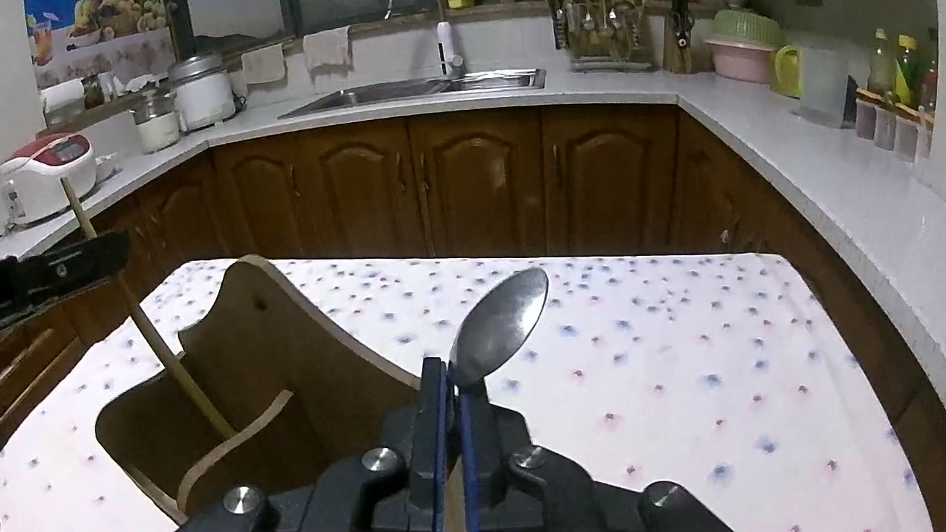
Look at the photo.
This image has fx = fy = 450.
Q1. An arrow drawn on the photo from the metal spoon at <492, 332> to the wooden stick at <138, 316> points which way horizontally, right or left?
A1. left

Q2. Were this image turned on its side clockwise, would the wooden stick at <138, 316> be shown above or below the metal spoon at <492, 332>?
A2. above

Q3. In a depth map coloured red for near and blue for far, would the metal spoon at <492, 332> be bluer than the wooden stick at <138, 316>?
A3. no

